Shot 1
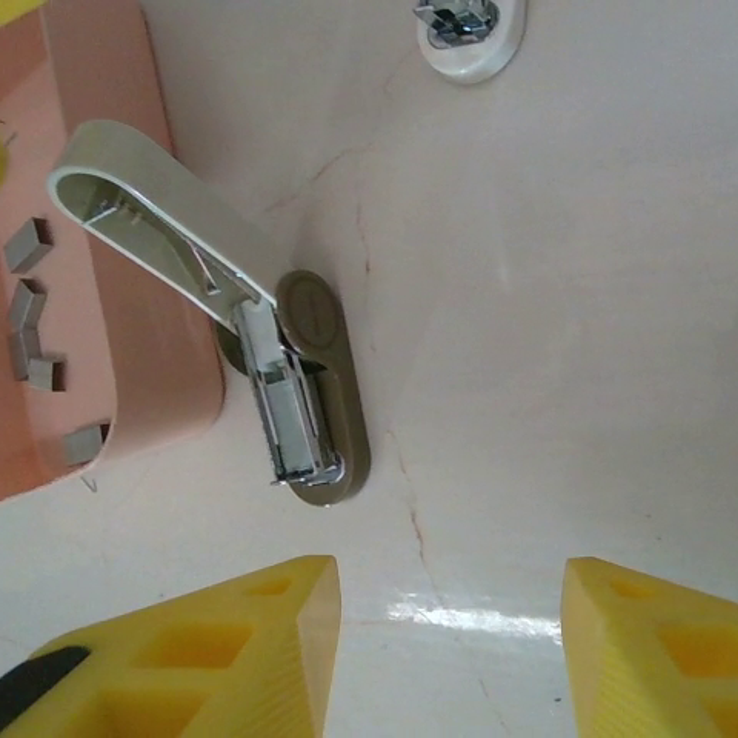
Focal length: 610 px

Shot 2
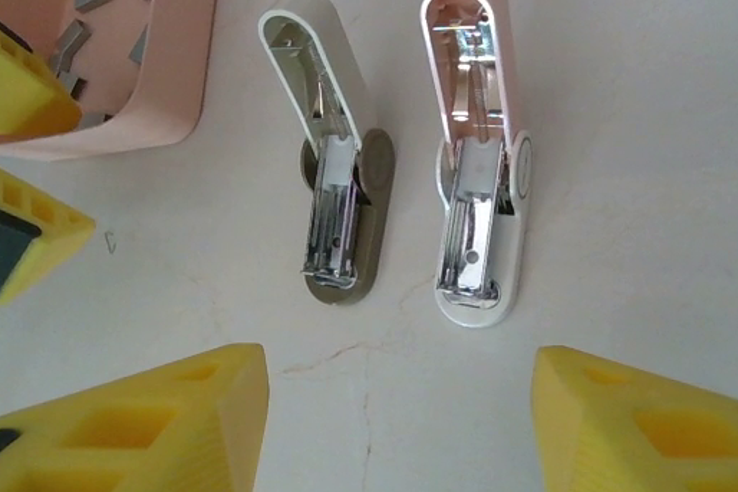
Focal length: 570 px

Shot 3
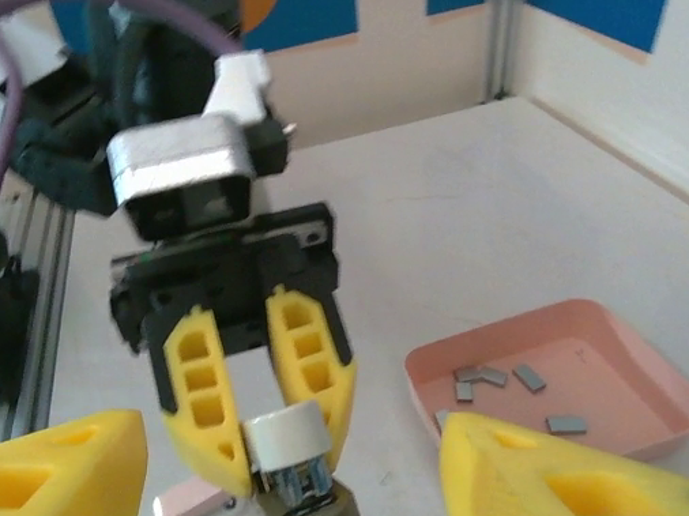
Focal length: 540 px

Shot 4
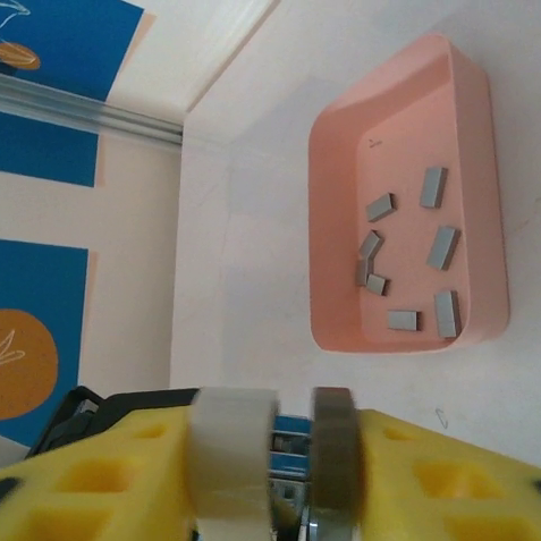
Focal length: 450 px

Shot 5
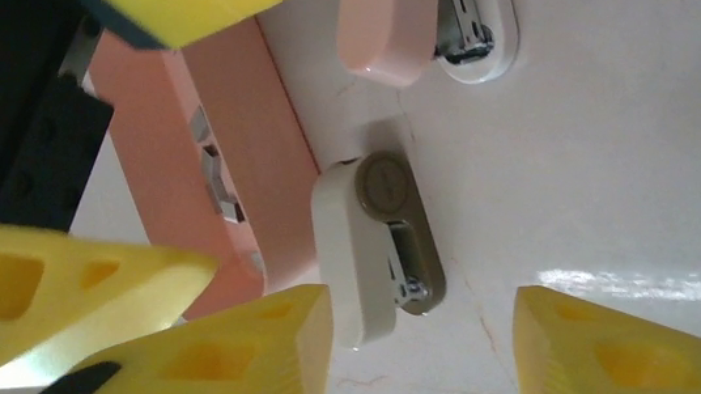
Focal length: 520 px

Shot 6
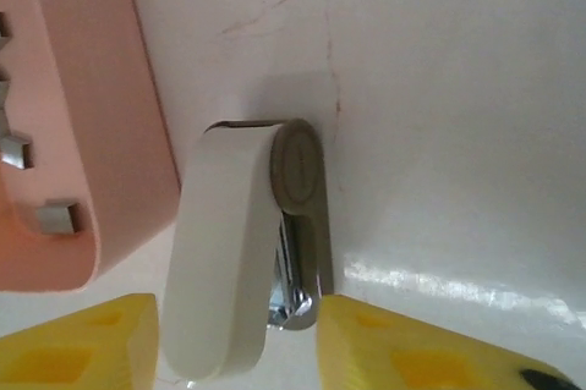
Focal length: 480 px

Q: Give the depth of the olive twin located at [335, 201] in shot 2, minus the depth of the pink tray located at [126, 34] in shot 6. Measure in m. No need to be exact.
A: 0.04
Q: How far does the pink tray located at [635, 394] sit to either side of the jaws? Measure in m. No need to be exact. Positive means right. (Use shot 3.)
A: 0.27
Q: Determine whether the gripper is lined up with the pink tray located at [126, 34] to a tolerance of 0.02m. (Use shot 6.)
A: No
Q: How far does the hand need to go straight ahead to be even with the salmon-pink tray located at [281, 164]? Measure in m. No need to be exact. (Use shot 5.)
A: 0.12
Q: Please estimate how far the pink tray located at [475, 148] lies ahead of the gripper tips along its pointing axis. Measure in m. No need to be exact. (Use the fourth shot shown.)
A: 0.17
